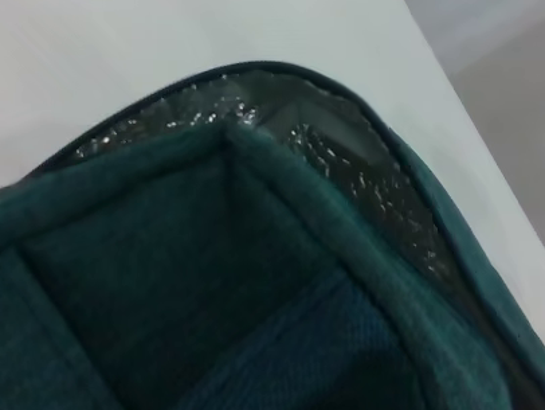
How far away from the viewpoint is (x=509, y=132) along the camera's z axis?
167.7 cm

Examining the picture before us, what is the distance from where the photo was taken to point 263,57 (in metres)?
0.57

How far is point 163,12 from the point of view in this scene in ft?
1.64

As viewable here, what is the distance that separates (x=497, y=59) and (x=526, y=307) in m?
1.02

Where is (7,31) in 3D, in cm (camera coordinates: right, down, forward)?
(-12.8, -8.4, 39.2)

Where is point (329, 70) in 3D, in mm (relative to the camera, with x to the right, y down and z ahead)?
(45, -106, 640)

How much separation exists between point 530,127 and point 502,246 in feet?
3.20

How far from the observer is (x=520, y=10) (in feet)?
4.56

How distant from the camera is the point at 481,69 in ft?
5.45

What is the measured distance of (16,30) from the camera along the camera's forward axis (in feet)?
1.30

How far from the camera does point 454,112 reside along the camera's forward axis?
0.81 meters

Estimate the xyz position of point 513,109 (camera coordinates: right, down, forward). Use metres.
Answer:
(0.485, -0.193, 1.660)

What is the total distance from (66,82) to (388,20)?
1.471 feet

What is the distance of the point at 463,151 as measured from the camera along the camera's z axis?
785mm

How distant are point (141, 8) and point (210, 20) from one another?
2.55 inches

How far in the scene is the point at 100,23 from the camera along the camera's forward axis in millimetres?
448

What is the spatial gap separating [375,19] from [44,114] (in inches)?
17.57
